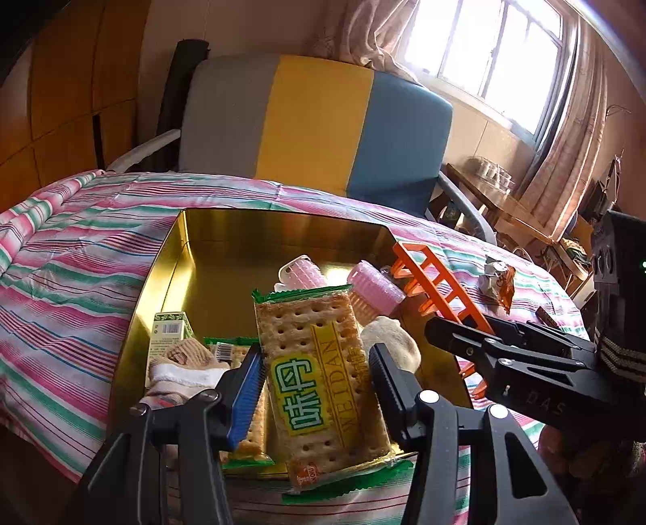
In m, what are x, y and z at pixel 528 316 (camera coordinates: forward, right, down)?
(0.357, 0.417, 0.068)

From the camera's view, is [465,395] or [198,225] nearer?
[465,395]

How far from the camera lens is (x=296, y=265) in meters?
0.25

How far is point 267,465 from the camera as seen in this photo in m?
0.14

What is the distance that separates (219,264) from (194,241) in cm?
5.4

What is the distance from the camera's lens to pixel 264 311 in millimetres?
118

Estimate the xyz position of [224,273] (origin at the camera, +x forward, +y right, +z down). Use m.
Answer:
(0.273, -0.108, -0.011)

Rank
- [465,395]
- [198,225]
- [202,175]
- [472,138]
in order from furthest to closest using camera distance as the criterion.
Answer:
[472,138]
[202,175]
[198,225]
[465,395]

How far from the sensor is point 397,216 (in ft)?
1.53

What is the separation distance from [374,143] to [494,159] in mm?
890

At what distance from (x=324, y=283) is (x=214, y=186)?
314mm

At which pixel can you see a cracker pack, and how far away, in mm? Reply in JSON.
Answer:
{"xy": [319, 364], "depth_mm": 105}

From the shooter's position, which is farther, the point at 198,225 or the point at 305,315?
the point at 198,225

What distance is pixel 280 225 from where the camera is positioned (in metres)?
0.30

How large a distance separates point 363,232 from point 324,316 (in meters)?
0.23

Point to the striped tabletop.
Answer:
[73, 259]

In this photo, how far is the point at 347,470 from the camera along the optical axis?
8.0 cm

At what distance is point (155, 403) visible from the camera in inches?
4.02

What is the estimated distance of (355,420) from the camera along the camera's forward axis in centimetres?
9.2
